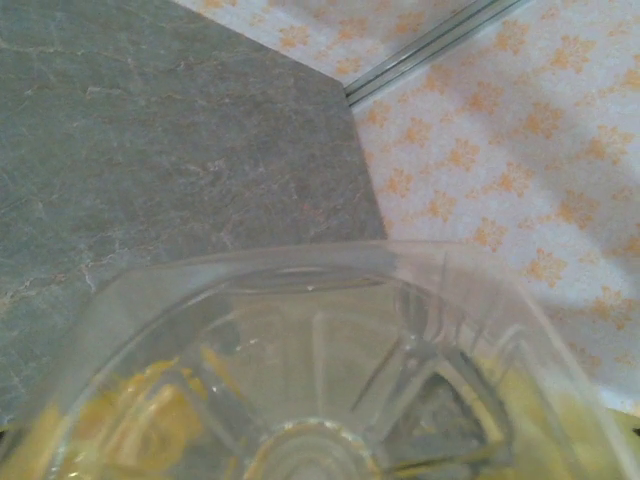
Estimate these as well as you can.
[request] Could you estimate how far pixel (472, 79) is from the camera (cm)? Leave out the unit.
[reply] 64.6
[request] please estimate depth for pixel (81, 215)
Use cm. Leave out the unit.
[reply] 32.2
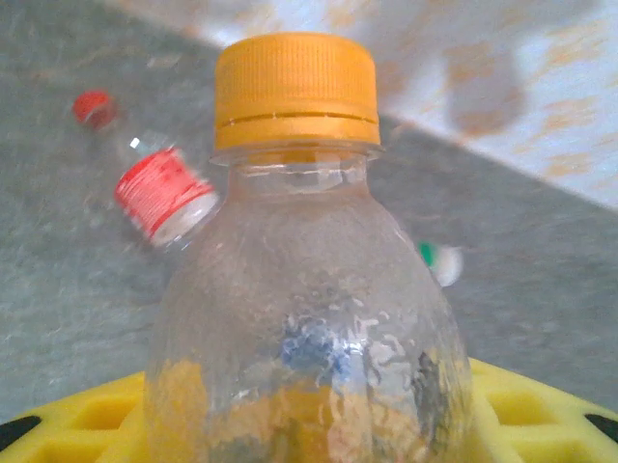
[request] Could you estimate how far pixel (524, 399) is from the camera (cm)? Leave out the unit.
[reply] 6.9
[request] please estimate depth for pixel (96, 431)
Use cm. Leave out the unit.
[reply] 6.1
